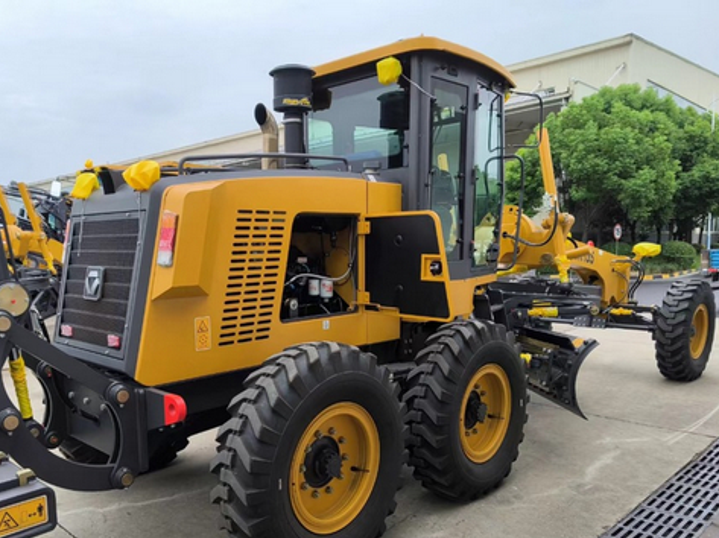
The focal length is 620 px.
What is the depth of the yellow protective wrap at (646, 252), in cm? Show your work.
Edge pixels: (632, 253), (661, 246)
Physical span ≈ 36.1 cm
Span in pixels = sqrt((661 - 632)^2 + (253 - 246)^2) = 30 px
Depth = focal length * physical span / span in pixels = 620 * 36.1 / 30 = 746.1 cm
